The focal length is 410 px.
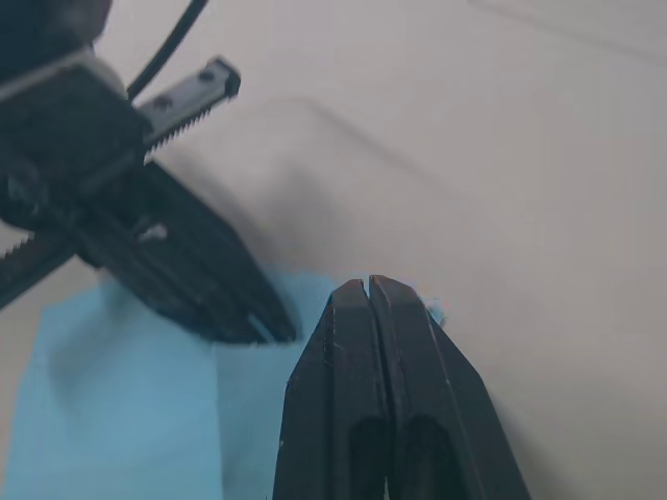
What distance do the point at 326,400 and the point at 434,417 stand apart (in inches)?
0.61

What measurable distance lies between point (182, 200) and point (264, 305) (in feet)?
0.152

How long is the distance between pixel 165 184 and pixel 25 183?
3.8cm

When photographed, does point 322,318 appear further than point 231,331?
No

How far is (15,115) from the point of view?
106 millimetres

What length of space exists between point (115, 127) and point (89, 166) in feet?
0.046

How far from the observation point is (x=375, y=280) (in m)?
0.086

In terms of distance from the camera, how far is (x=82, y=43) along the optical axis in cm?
12.7

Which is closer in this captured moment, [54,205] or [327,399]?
[327,399]

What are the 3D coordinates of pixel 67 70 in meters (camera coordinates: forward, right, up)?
(0.115, -0.076, 0.051)

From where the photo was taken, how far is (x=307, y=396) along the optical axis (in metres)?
0.061

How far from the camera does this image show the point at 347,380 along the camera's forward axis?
0.062 m

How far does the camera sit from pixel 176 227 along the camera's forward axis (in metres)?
0.125

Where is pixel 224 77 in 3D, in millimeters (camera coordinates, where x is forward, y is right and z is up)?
(158, -43, 66)

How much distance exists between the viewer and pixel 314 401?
0.061 metres

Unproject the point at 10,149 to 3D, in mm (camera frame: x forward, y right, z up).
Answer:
(104, -84, 25)

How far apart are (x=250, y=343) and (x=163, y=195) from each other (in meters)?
0.057

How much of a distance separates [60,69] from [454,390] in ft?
0.434

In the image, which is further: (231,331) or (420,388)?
(231,331)

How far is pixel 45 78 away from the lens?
112 mm

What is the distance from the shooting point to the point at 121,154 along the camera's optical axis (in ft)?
0.390
